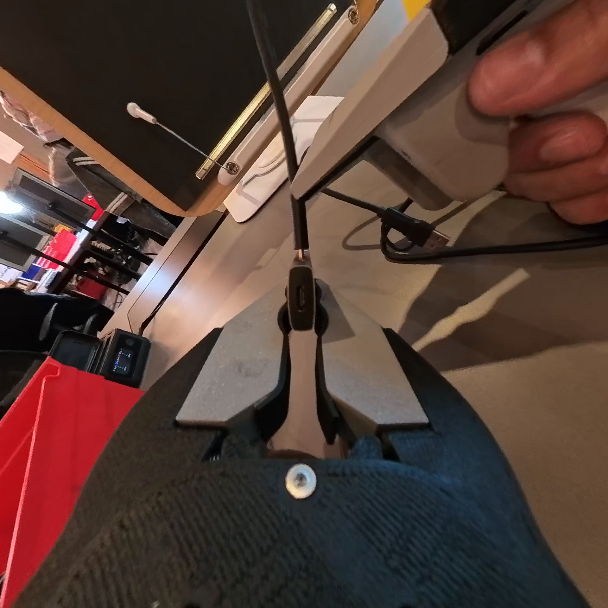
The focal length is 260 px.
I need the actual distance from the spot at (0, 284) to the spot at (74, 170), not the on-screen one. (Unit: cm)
159.1
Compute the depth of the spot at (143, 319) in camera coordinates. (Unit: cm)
43.1
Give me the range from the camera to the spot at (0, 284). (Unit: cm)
203.7
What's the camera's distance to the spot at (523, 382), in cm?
12.4
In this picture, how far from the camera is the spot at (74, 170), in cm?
126.1
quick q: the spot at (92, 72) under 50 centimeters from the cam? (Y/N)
Y
